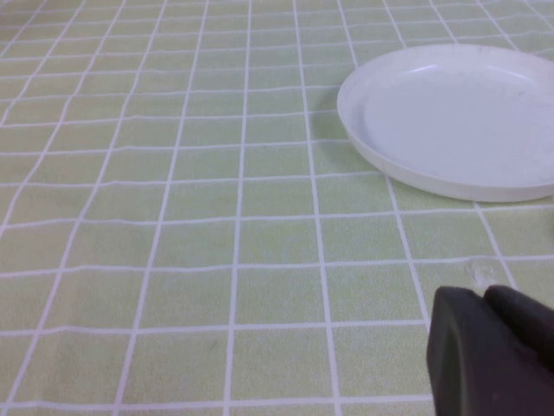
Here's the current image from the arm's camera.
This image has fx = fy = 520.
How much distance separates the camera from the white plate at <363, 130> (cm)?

37.6 centimeters

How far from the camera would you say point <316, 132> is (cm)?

38.6 centimeters

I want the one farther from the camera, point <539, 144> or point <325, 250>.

point <539, 144>

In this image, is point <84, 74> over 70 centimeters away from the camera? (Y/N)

N

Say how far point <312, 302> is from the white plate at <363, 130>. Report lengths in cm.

15.6 centimeters

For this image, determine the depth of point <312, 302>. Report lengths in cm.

27.1 centimeters

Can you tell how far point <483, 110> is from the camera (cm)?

39.2 centimeters

